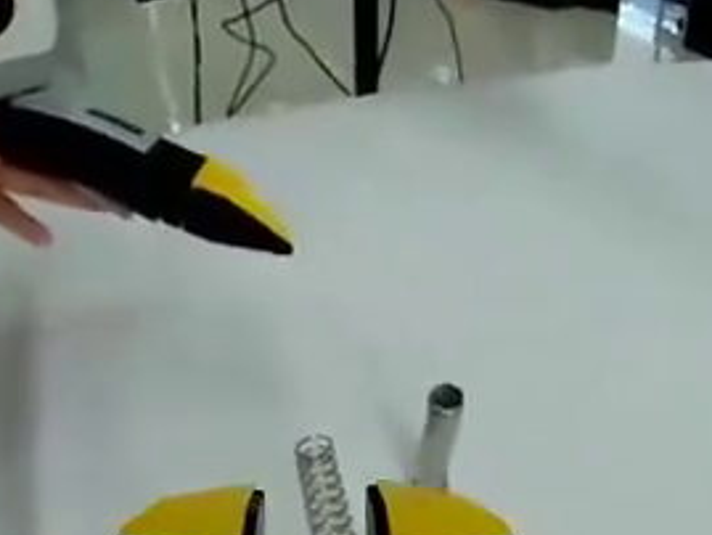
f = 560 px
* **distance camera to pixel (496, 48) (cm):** 335
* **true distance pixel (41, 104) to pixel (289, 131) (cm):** 28
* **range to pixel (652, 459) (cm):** 21
